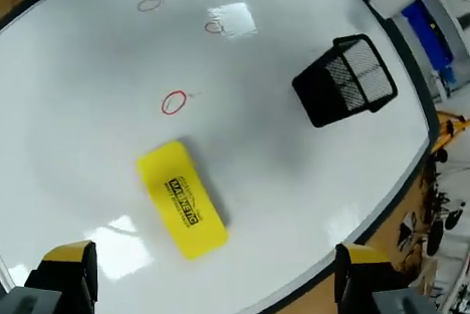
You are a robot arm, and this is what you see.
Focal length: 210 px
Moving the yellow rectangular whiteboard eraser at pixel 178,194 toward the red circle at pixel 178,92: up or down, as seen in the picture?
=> up
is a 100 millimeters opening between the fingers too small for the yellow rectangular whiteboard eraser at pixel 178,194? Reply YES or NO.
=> NO
